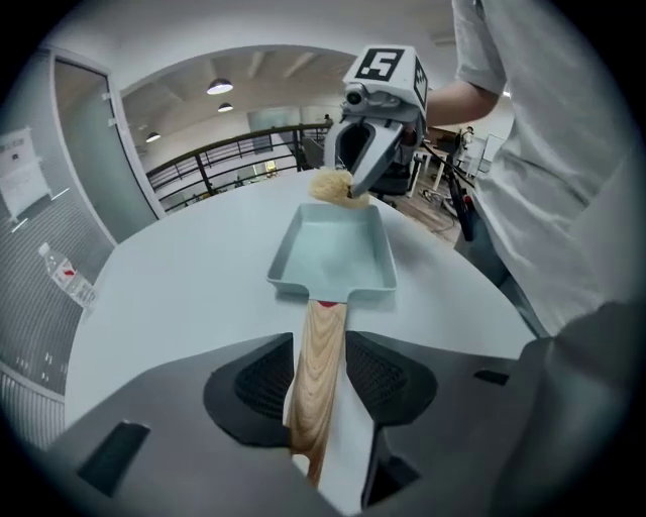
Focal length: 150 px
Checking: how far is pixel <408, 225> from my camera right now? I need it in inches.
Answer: ~11.6 in
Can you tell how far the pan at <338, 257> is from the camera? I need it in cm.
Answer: ~24.6 cm
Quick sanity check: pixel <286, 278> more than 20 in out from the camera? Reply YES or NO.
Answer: NO
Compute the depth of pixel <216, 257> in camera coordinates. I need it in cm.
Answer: ~25.7 cm
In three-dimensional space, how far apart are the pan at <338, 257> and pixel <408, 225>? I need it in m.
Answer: ~0.181 m
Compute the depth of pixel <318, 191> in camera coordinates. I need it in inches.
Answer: ~6.0 in
